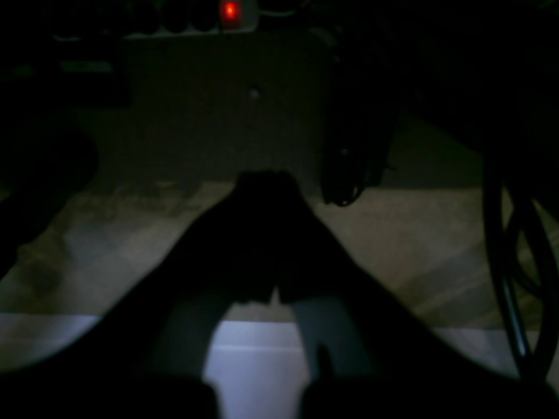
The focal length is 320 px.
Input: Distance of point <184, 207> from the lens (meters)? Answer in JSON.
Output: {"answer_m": 0.791}
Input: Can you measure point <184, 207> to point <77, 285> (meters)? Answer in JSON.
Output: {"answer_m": 0.510}
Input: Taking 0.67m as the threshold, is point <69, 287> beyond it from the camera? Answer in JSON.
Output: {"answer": true}
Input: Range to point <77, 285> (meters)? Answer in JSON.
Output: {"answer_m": 0.967}
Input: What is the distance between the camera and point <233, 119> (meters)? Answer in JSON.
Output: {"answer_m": 0.654}
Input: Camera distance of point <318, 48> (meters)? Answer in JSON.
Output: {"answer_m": 0.579}
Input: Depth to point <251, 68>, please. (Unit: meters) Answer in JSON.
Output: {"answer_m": 0.595}
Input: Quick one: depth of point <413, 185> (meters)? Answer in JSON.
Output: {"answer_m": 0.750}
